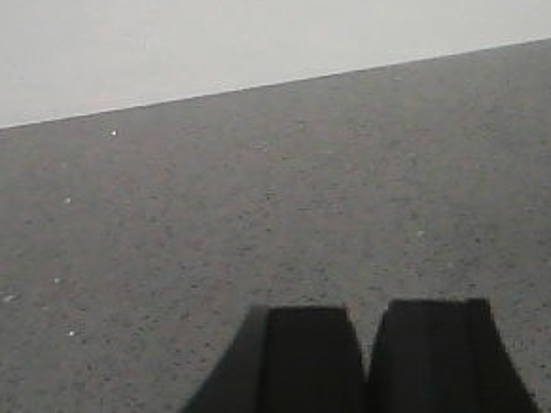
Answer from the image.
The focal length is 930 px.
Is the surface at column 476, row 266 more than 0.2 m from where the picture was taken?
yep

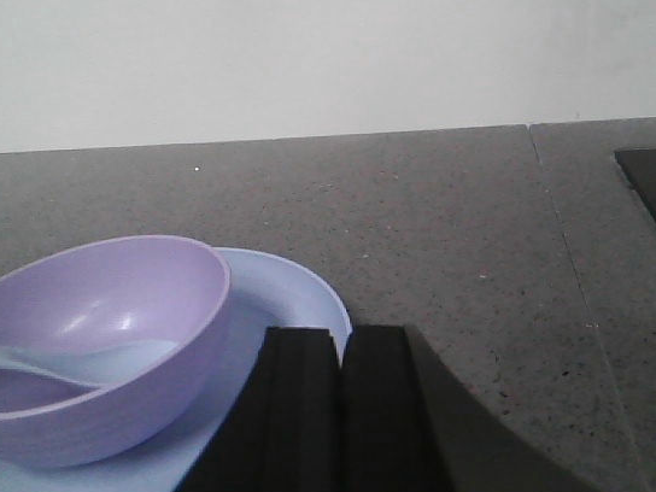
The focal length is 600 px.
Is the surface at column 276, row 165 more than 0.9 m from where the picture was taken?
nope

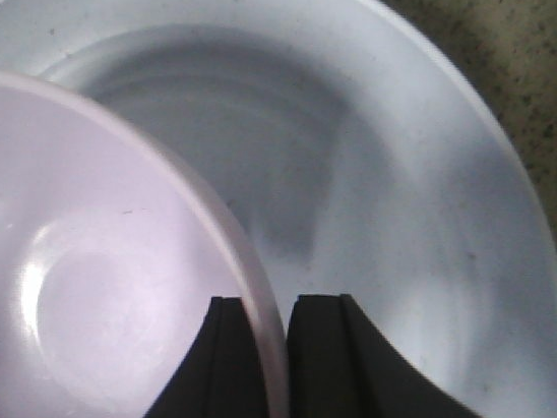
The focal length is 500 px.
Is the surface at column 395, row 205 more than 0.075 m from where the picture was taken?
yep

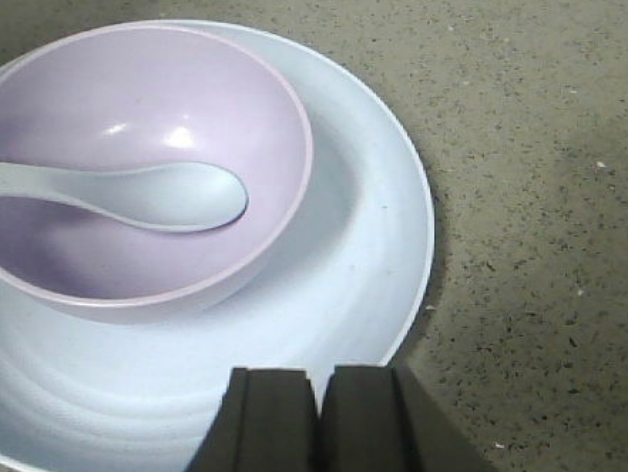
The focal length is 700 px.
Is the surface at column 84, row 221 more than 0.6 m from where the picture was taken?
nope

